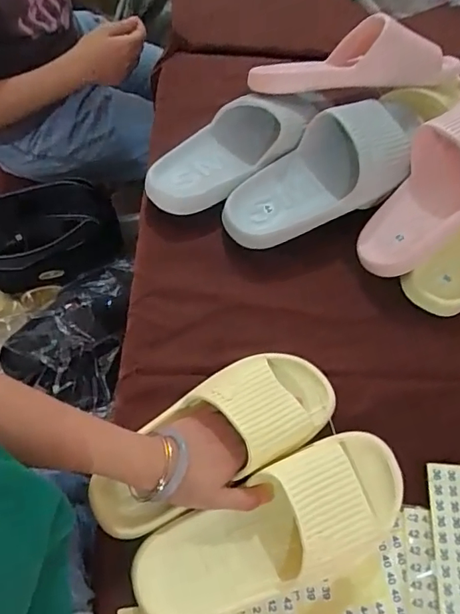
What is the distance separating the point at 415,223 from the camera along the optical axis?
1.866 feet

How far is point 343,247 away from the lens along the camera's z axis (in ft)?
1.951

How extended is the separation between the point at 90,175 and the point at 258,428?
2.462ft

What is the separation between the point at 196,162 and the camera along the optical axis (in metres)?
0.620

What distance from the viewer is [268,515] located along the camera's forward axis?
0.453 metres

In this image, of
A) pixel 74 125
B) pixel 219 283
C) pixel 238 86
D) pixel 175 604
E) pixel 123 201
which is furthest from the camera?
pixel 123 201

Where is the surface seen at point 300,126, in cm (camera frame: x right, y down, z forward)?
(8.6, -22.1, 61.1)

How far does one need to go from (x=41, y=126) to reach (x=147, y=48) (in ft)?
1.179

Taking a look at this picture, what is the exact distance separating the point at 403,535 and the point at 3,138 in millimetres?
896

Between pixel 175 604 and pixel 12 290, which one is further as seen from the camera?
pixel 12 290

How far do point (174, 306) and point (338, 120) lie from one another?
0.298 metres

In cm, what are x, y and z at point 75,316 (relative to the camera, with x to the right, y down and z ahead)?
(-25.5, 1.6, 81.2)

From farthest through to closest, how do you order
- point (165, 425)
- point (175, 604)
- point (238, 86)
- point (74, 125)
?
point (74, 125) > point (238, 86) > point (165, 425) > point (175, 604)

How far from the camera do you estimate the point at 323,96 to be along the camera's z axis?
63.9 centimetres

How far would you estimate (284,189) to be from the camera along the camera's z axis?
60.7cm

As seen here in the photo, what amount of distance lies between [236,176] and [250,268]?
0.116m

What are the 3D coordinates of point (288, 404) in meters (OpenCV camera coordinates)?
(0.056, 0.094, 0.478)

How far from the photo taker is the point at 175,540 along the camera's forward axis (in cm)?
43.7

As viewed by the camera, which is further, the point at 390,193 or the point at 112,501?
the point at 390,193

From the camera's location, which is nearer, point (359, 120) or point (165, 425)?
point (165, 425)

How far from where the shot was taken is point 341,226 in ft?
1.972

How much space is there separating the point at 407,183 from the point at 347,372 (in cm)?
24.1

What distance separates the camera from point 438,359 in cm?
56.2
